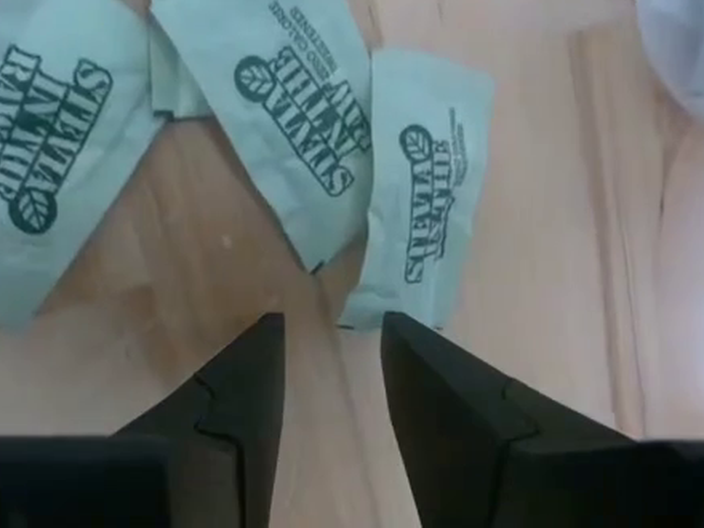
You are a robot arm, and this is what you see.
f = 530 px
- If the small crinkly green-and-white packet at pixel x=32, y=130 and the pale green-and-white packet at pixel x=280, y=69 swapped places, which one would move rightward in the picture, the pale green-and-white packet at pixel x=280, y=69 or the small crinkly green-and-white packet at pixel x=32, y=130?
- the small crinkly green-and-white packet
- Which side edge of the image, right or left, would the small crinkly green-and-white packet at pixel x=32, y=130 reach if pushed sideways along the longest route out?
- right
